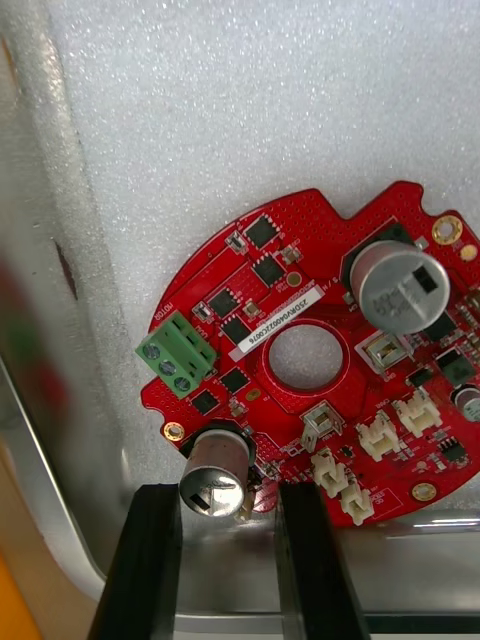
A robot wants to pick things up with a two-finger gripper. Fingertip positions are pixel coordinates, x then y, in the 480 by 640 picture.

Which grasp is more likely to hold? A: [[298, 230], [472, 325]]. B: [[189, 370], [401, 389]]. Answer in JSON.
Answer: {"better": "A", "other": "misses"}

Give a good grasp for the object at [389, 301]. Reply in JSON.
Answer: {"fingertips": [[321, 340], [459, 207]]}

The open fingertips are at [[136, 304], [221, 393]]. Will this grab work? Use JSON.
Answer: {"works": true}

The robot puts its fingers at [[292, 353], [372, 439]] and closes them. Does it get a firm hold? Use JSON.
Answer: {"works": false, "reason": "misses"}

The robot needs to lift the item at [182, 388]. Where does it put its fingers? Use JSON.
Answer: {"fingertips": [[139, 385], [228, 307]]}

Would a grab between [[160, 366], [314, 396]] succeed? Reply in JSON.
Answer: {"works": false, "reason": "misses"}

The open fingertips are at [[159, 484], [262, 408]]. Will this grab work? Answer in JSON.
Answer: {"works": true}

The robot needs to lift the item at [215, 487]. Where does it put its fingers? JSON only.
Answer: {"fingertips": [[148, 440], [289, 476]]}

